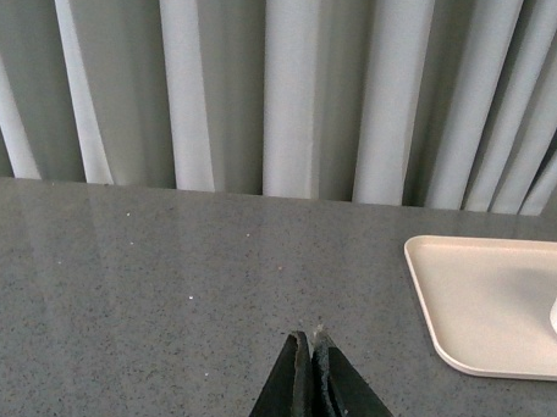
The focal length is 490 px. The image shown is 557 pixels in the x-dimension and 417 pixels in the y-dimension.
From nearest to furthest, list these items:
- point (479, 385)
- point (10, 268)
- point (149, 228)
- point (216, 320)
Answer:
point (479, 385)
point (216, 320)
point (10, 268)
point (149, 228)

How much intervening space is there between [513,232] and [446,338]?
0.26m

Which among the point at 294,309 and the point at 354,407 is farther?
the point at 294,309

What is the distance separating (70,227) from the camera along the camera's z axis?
609 mm

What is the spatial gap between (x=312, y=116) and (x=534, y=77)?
263 mm

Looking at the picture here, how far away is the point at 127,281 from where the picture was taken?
0.51 metres

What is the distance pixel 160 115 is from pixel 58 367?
403mm

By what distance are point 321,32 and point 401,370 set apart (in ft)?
1.30

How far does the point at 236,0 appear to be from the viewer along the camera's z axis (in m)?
0.61

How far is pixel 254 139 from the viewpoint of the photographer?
2.322ft

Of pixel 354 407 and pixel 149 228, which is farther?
pixel 149 228

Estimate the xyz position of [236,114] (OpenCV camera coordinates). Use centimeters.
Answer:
(-5.9, -13.0, 68.5)

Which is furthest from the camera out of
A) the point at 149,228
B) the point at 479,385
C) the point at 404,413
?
the point at 149,228

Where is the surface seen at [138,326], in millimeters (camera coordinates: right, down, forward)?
(-131, 111, 447)

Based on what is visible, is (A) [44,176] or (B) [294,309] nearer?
(B) [294,309]

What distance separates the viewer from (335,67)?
63.7 centimetres

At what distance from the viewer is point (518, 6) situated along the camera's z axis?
55.5 centimetres

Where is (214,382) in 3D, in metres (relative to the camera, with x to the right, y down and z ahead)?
(-0.053, 0.143, 0.390)

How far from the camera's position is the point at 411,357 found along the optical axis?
426mm

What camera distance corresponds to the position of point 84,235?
0.59 m

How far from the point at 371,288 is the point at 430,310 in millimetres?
63

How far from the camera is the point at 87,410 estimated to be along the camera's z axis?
357mm

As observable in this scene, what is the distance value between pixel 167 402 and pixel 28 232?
0.34 m
